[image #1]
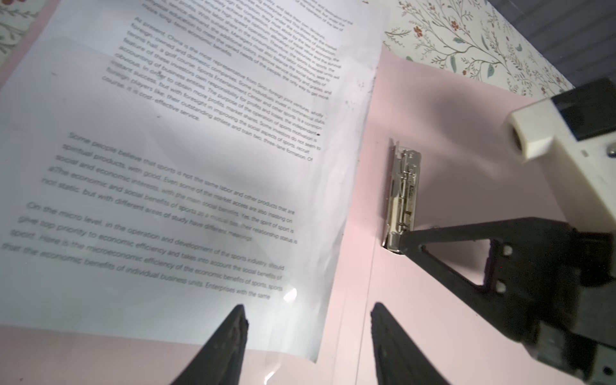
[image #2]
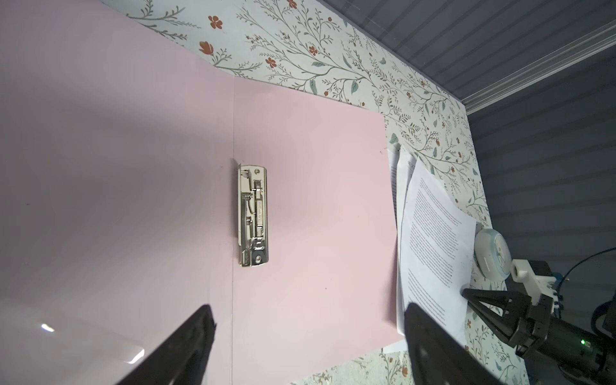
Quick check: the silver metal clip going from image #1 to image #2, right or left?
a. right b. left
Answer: b
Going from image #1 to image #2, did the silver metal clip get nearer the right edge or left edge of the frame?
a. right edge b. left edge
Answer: b
